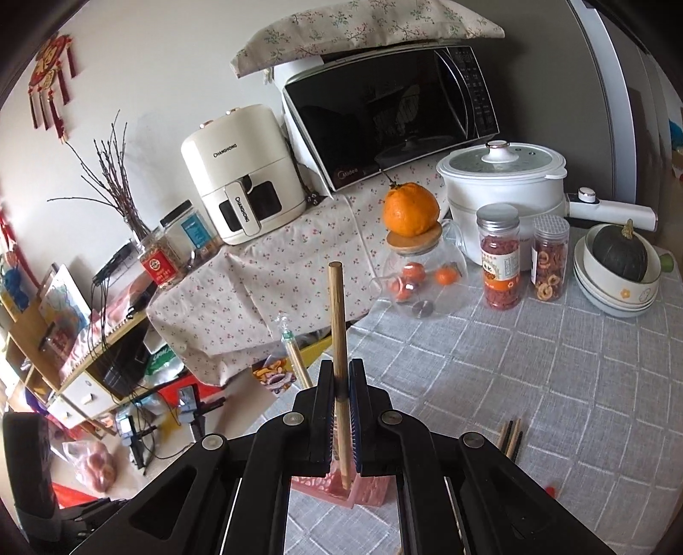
Which is closer: the spot at pixel (x=450, y=123), the plain wooden chopstick located at (x=340, y=342)? Answer in JSON. Answer: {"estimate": "plain wooden chopstick located at (x=340, y=342)"}
Which is closer: the spot at pixel (x=526, y=222), the pink holder located at (x=372, y=491)? Answer in JSON. Answer: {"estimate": "pink holder located at (x=372, y=491)"}
Which is closer: the spot at pixel (x=325, y=507), the spot at pixel (x=467, y=115)? Answer in JSON. Answer: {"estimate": "spot at pixel (x=325, y=507)"}
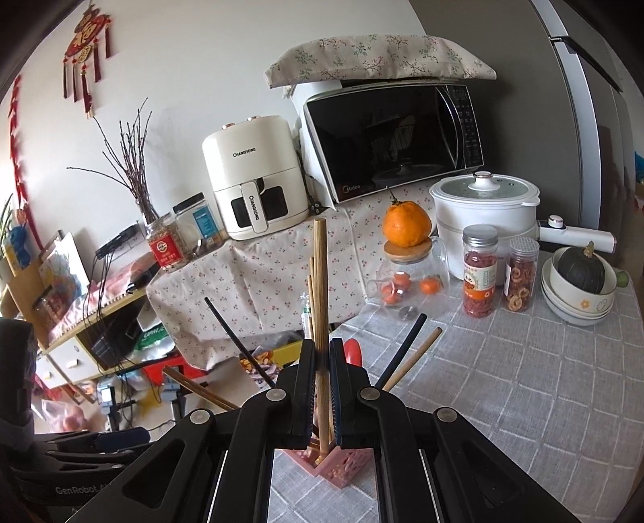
Which is closer: the holder located at (x=342, y=471), the white cooker located at (x=484, y=217)? Answer in JSON. Answer: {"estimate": "holder"}
Which is closer: the microwave located at (x=395, y=141), the spot at pixel (x=511, y=347)? Answer in JSON. Answer: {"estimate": "spot at pixel (x=511, y=347)"}
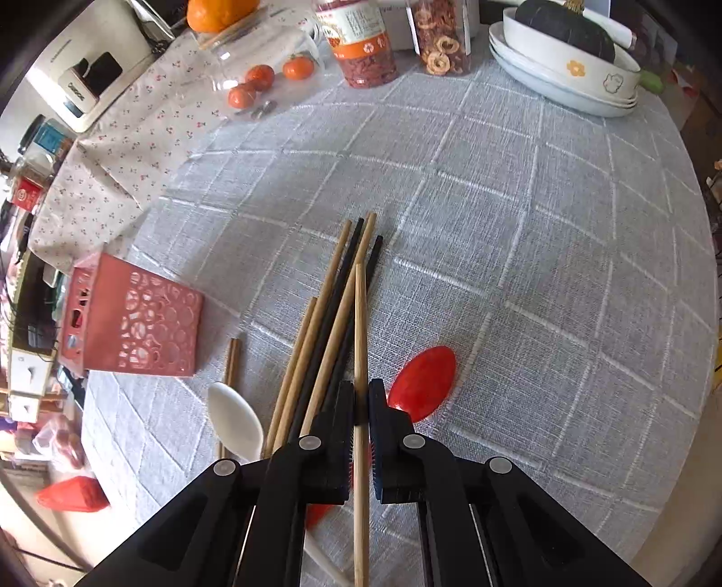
Which is closer: the white spoon located at (x=235, y=420), the red spoon located at (x=424, y=384)? Answer in JSON. Answer: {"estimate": "red spoon"}
Which is closer: the single bare wooden chopstick located at (x=360, y=316), the spot at pixel (x=229, y=197)? Answer in JSON. Answer: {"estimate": "single bare wooden chopstick located at (x=360, y=316)"}
